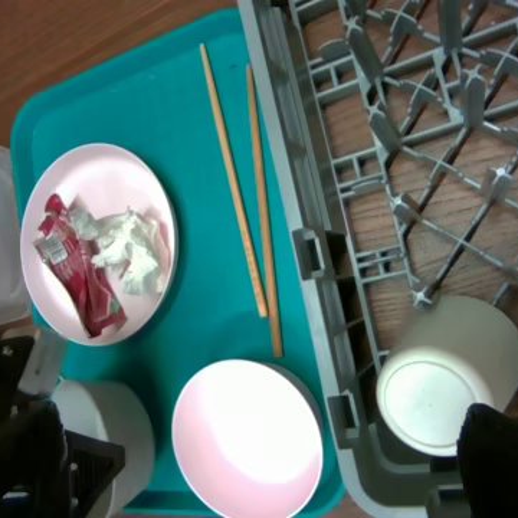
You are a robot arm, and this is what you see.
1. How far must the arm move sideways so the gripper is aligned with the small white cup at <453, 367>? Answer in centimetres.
9.1 centimetres to the right.
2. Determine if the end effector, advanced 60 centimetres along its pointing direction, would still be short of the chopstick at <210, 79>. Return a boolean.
False
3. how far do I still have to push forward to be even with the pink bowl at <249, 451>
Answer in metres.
Approximately 0.202 metres.
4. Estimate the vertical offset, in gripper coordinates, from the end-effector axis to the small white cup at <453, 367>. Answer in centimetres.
6.7 centimetres down.
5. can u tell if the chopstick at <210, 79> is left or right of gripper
Left.
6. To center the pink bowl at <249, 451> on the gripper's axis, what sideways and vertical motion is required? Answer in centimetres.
0.9 centimetres to the left, then 22.4 centimetres down.
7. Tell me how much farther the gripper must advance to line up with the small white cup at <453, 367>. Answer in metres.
Approximately 0.106 metres.
